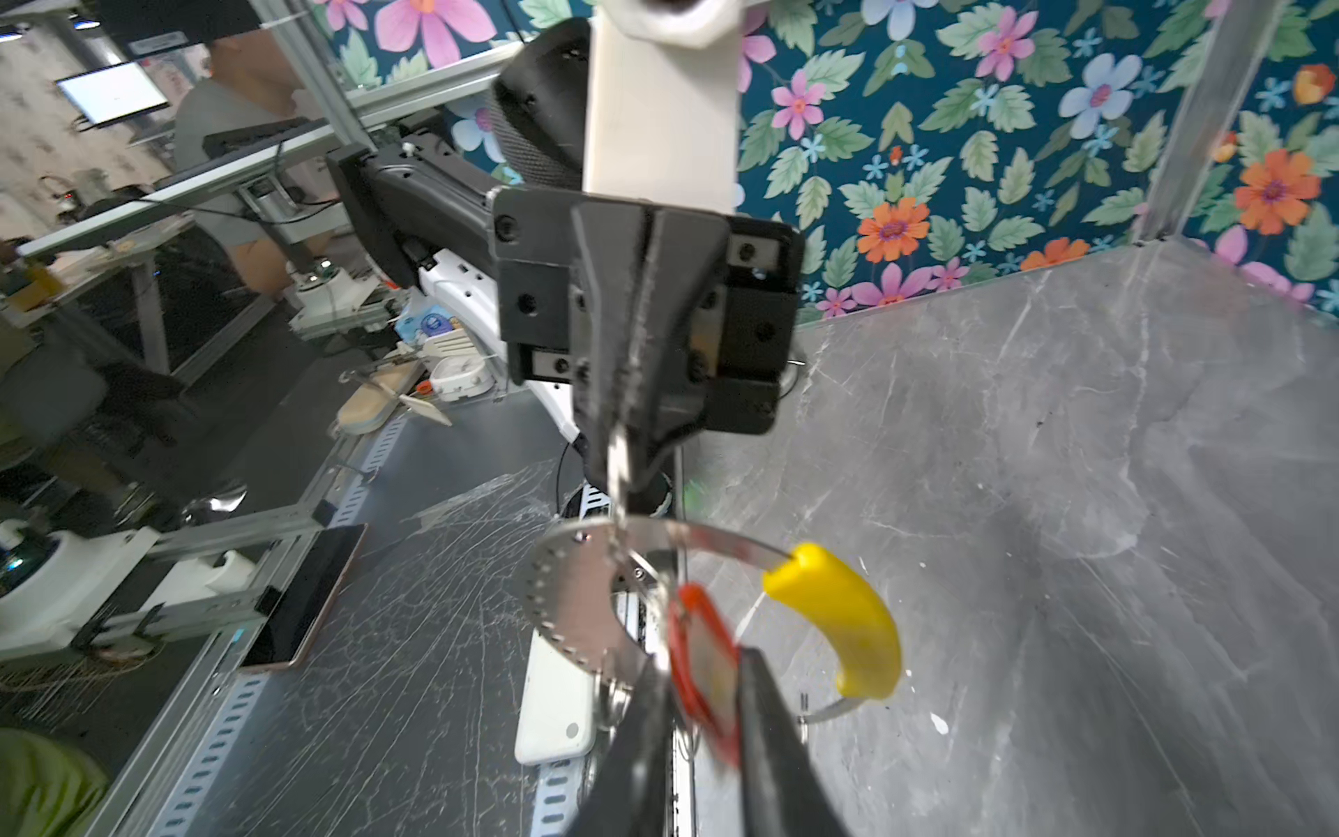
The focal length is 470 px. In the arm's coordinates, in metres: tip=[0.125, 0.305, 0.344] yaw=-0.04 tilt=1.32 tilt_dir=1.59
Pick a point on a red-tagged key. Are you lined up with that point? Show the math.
Red-tagged key: pixel (708, 684)
Going straight down, the gripper lands at: (697, 673)
Offset right in the picture ≈ 0.002 m
Offset up in the picture ≈ -0.002 m
Picture right, in the arm's axes = (cos(yaw), sin(yaw)) = (cos(-0.04), sin(-0.04)) = (0.999, -0.040)
Picture up, in the arm's axes = (-sin(yaw), cos(yaw)) = (0.040, 0.999)
Move = offset right × picture right + offset up × picture up = 0.002 × (0.999, -0.040) + (-0.002) × (0.040, 0.999) = (0.002, -0.002) m
New position = tip + move = (0.125, 0.305) + (0.002, -0.002) = (0.127, 0.303) m
Distance to move = √(0.002² + (-0.002)²) = 0.003 m
Lined up (within 0.02 m)? 0.003 < 0.02, so yes
